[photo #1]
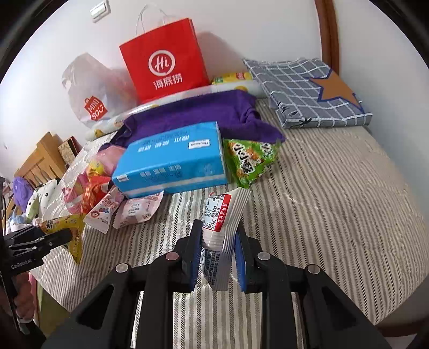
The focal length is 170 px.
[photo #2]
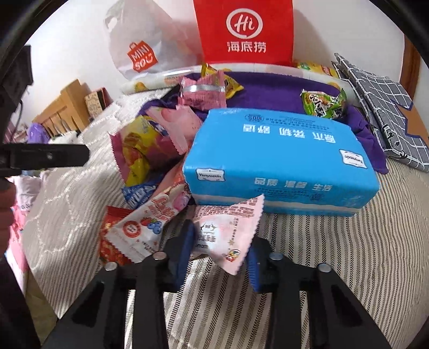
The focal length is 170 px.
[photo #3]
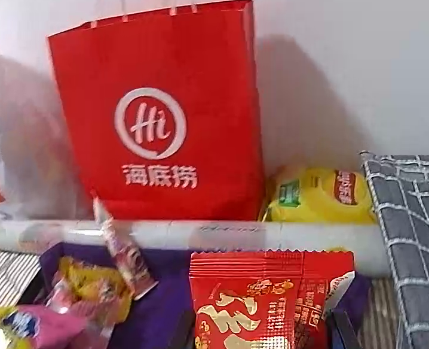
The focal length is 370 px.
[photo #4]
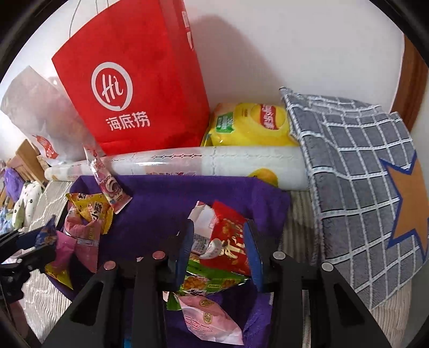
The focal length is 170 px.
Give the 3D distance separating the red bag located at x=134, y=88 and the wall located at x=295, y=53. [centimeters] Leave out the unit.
26.8
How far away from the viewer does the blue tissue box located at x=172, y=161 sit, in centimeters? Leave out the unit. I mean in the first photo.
18.8
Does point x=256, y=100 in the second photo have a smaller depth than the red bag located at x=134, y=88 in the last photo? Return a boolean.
false
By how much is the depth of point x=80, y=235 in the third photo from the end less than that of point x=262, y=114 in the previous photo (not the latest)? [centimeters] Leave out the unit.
35.2
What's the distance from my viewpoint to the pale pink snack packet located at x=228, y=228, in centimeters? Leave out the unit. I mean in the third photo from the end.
10.4
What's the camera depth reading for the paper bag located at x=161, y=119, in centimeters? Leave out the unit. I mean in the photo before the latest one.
39.6
